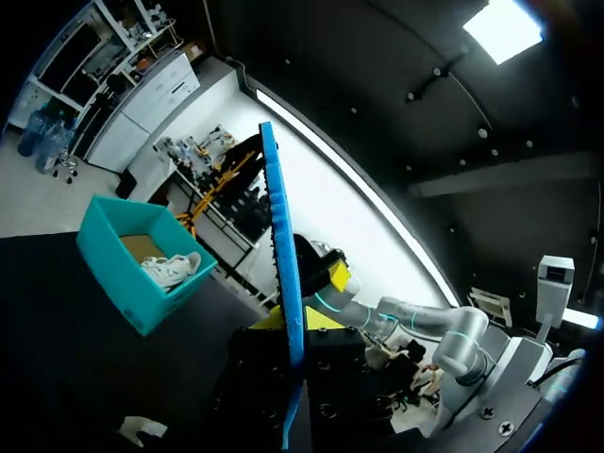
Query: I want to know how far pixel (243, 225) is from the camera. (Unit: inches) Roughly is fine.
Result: Somewhere near 105 inches.
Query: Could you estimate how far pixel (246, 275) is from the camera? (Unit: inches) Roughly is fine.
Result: Close to 123 inches.
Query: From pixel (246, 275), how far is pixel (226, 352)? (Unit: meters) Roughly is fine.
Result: Looks like 2.74 meters.
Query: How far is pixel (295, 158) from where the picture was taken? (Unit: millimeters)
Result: 3198 millimeters or so.
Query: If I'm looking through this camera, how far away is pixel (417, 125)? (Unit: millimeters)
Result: 2048 millimeters or so.
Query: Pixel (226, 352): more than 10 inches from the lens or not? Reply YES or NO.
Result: YES
